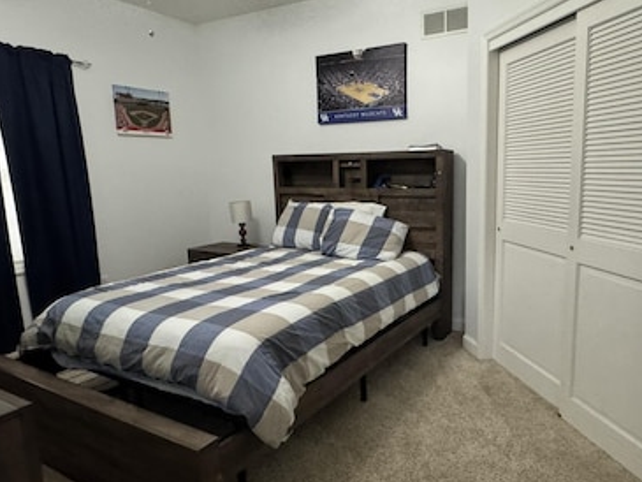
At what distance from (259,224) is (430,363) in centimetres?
228

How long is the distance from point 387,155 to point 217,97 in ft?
6.83

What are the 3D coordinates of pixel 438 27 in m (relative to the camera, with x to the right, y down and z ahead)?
(0.89, -1.57, 3.14)

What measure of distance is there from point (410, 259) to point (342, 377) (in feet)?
3.54

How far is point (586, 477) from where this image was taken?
164 centimetres

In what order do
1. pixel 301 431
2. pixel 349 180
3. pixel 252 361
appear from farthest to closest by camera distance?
pixel 349 180
pixel 301 431
pixel 252 361

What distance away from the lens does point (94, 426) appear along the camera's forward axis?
176 centimetres

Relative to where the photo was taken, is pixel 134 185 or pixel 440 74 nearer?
pixel 440 74

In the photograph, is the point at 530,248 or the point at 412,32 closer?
the point at 530,248

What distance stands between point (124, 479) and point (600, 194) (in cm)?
215

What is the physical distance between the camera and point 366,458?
1.92 meters

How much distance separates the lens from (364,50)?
11.5ft

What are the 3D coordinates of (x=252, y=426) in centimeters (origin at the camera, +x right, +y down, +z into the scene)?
(-22, 64, 159)

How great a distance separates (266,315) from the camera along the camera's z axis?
6.08 ft

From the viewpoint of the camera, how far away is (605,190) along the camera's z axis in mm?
1714

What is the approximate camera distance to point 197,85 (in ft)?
14.8

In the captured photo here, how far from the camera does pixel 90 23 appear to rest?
12.3 ft

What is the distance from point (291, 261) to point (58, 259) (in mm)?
1812

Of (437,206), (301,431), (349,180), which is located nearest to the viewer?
(301,431)

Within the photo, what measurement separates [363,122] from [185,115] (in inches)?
70.8

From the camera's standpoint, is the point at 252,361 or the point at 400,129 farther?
the point at 400,129

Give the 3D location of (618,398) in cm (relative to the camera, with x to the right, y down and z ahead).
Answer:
(126, 67, 169)

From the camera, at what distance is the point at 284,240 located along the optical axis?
351 cm
